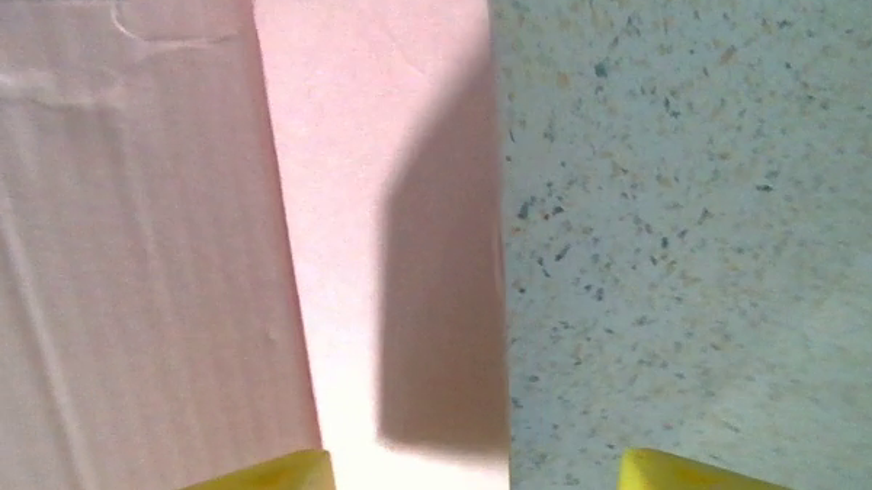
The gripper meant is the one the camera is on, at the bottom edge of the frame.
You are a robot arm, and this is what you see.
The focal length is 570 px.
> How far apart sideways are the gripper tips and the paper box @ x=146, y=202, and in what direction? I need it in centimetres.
Left: 5.4 cm
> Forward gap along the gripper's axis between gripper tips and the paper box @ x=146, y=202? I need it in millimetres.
19 mm
